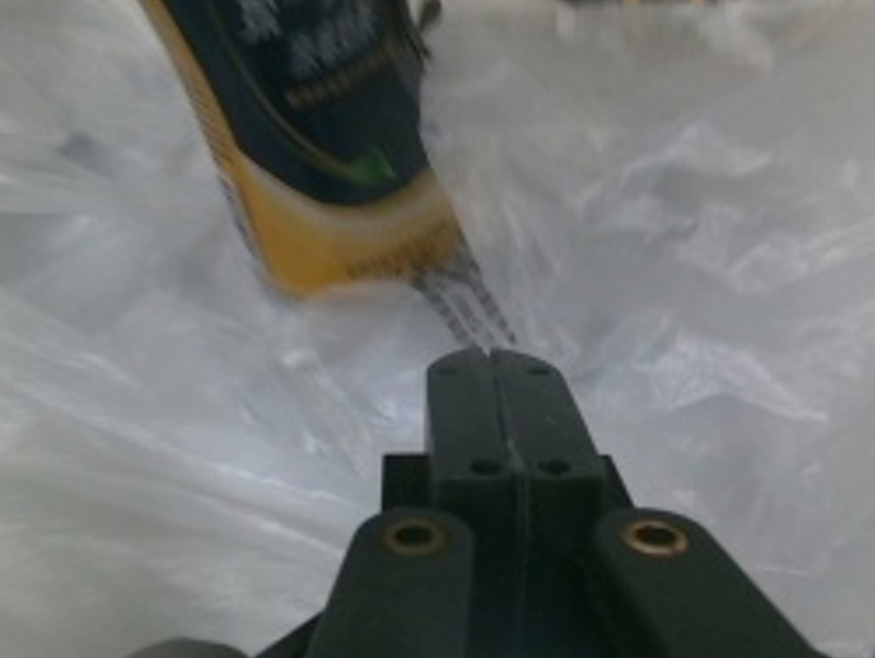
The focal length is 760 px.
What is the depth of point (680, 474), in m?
0.16
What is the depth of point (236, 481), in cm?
17.4
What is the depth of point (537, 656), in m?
0.08
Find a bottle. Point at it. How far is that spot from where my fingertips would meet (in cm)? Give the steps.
Where the fingertips would meet: at (478, 425), depth ≈ 11.2 cm
Bottle: at (309, 106), depth ≈ 14.6 cm
Ahead = object depth - fingertip depth = 14.6 - 11.2 = 3.4 cm
Right of the fingertips ≈ -3.0 cm
Down from the fingertips ≈ -5.9 cm
Distance = √(ahead² + right² + down²) = √(3.4² + (-3.0)² + (-5.9)²) = 7.4 cm
